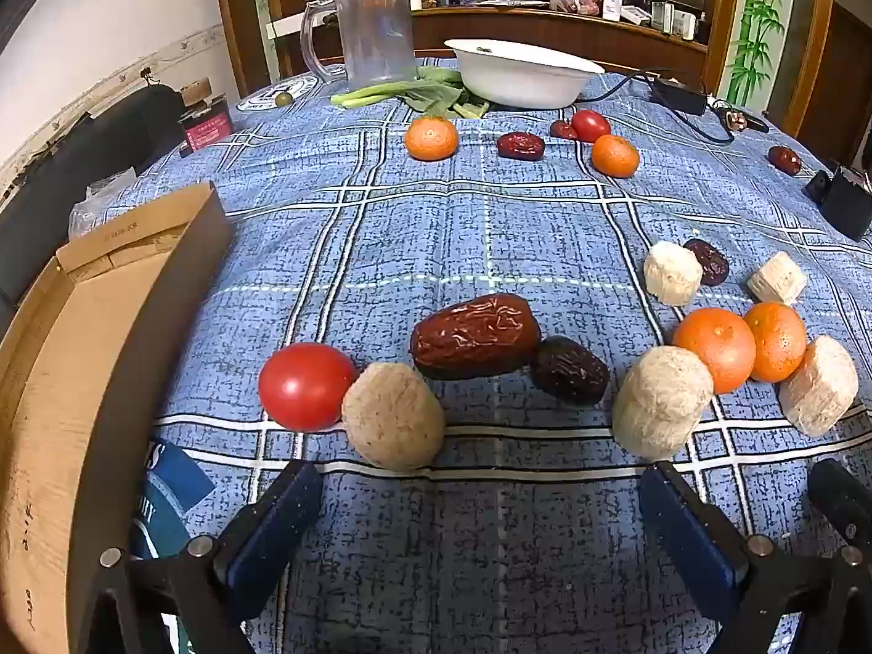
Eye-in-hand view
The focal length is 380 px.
If this photo were flipped left-to-right, would the dark date at [571, 370] be to the left or right of the red tomato at [306, 386]? left
Would pushing the red tomato at [306, 386] to the left, as seen from the camera, move it toward the large red date at [474, 337]? no
If the dark date at [571, 370] were moved slightly rightward in the frame, would it get farther from the beige puffed cake at [394, 416] in the image? yes
